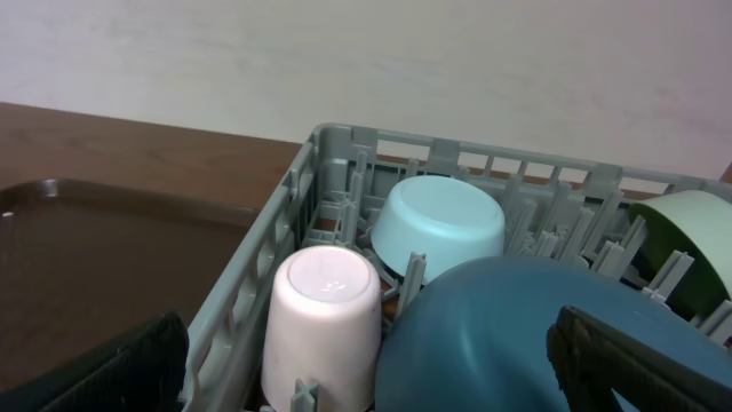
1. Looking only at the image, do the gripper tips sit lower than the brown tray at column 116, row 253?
yes
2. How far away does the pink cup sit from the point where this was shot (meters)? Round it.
0.18 meters
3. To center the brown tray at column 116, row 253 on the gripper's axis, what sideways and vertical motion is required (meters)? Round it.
0.23 meters to the left, 0.11 meters down
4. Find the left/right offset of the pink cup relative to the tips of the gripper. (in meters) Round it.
0.02 meters to the left
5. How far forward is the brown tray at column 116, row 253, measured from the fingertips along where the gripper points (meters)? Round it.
0.22 meters
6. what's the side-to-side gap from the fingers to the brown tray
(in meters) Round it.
0.23 meters to the left
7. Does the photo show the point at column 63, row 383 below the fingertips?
yes
